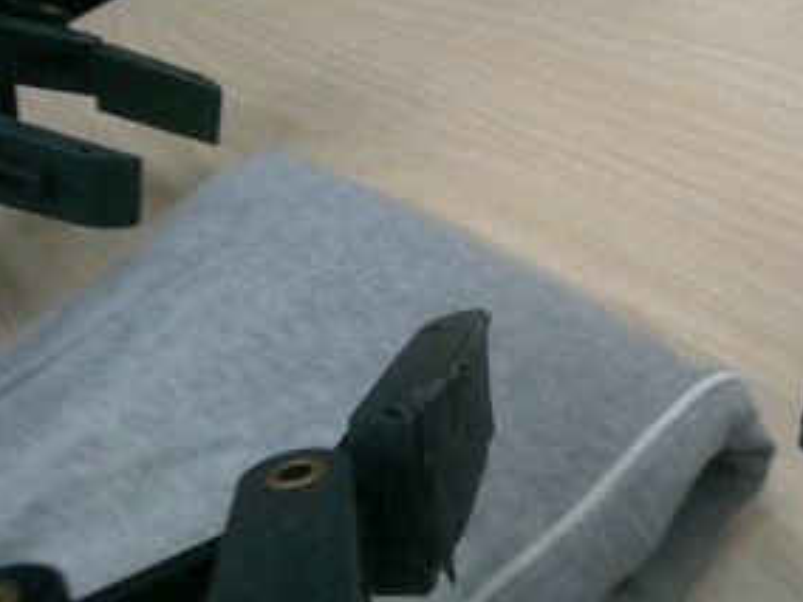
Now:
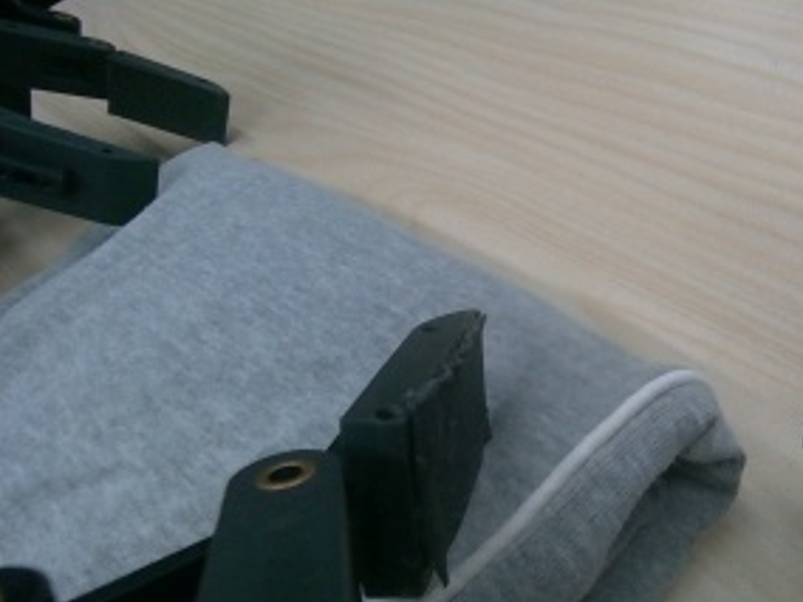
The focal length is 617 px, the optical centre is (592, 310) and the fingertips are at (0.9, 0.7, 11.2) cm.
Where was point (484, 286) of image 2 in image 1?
[547, 293]
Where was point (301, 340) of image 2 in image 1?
[385, 335]
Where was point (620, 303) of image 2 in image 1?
[656, 311]
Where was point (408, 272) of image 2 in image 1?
[478, 277]
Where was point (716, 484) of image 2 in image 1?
[749, 471]
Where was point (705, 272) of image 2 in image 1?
[734, 286]
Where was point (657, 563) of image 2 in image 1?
[697, 537]
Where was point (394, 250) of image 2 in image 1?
[462, 257]
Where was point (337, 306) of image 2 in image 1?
[416, 305]
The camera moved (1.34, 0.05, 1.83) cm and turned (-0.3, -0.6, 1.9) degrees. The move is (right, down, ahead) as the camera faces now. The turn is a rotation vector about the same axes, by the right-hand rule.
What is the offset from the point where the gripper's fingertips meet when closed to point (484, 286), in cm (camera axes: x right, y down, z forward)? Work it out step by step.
Same point in image 1: (547, 293)
Lens distortion: small
With the camera's turn undone = (547, 293) rotated by (0.3, 0.6, -1.9) degrees = (553, 291)
Parallax in x = 553 − 484 = 69 px
Pixels from centre = 553 − 592 = -39 px
Depth = (focal length × move right − pixels from centre × move ahead) / parallax = (617 × 1.34 − (-39) × 1.83) / 69 = (826.78 − (-71.37)) / 69 = 898.15 / 69 = 13.0 cm
Right of the camera = (x − centre x) × depth / focal length = (484 − 592) × 13.0 / 617 = -2.3 cm
Down from the camera = (y − centre y) × depth / focal length = (286 − 310) × 13.0 / 617 = -0.5 cm
Offset = (right, down, depth) − fingertips = (-2.3, -0.5, 13.0) − (0.9, 0.7, 11.2) = (-3.2, -1.2, 1.8) cm
Would closing now pinch that exact spot? no
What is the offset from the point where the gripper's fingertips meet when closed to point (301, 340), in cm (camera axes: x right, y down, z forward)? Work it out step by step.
Same point in image 1: (385, 335)
Lens distortion: small
With the camera's turn undone = (385, 335) rotated by (0.3, 0.6, -1.9) degrees = (393, 338)
Parallax in x = 393 − 301 = 92 px
Pixels from centre = 393 − 592 = -199 px
Depth = (focal length × move right − pixels from centre × move ahead) / parallax = (617 × 1.34 − (-199) × 1.83) / 92 = (826.78 − (-364.17)) / 92 = 1190.95 / 92 = 12.9 cm
Right of the camera = (x − centre x) × depth / focal length = (301 − 592) × 12.9 / 617 = -6.1 cm
Down from the camera = (y − centre y) × depth / focal length = (340 − 310) × 12.9 / 617 = 0.6 cm
Offset = (right, down, depth) − fingertips = (-6.1, 0.6, 12.9) − (0.9, 0.7, 11.2) = (-7.0, -0.1, 1.7) cm
Would closing now pinch that exact spot? no
